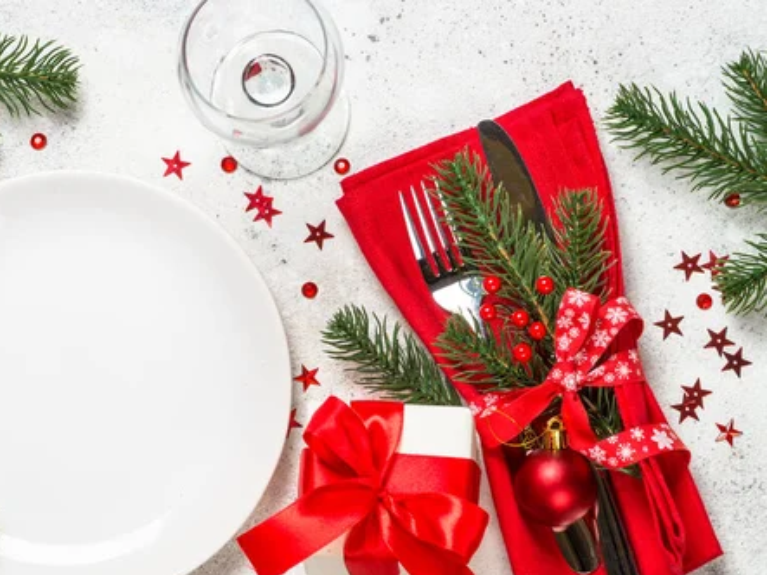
From the look of it, the red cloth napkin near (660, 484) is 809 mm from the camera.
The distance between the lens and the silver fork near (468, 302) is 838 mm.
In the real scene, the silver fork near (468, 302) and the white gift box near (419, 442) are separated by 83 mm, point to point.
In camera coordinates, the red ribbon bow near (378, 508) has a depth of 789 mm.
Measured point to point, point (456, 567) and the red cloth napkin near (660, 484) are 106 mm apart.
Point (683, 9) has a depth from the camera of 866 mm.
In camera coordinates, the white gift box near (419, 442) has a depth of 795 mm.
